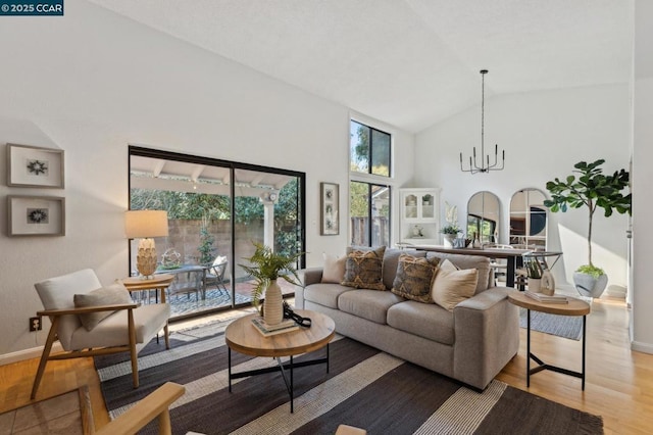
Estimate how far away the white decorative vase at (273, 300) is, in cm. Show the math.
Edges: (273, 279), (273, 325)
Actual size ≈ 33.6 cm
Apparent size = 325 − 279 = 46 px
Focal length ≈ 320 px
Depth = focal length × actual size ÷ apparent size = 320 × 33.6 ÷ 46 = 233.7 cm
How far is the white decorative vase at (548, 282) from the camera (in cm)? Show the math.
Edges: (549, 270), (546, 295)
Actual size ≈ 19.1 cm
Apparent size = √((549 − 546)² + (295 − 270)²) = 25 px
Depth = focal length × actual size ÷ apparent size = 320 × 19.1 ÷ 25 = 244.5 cm
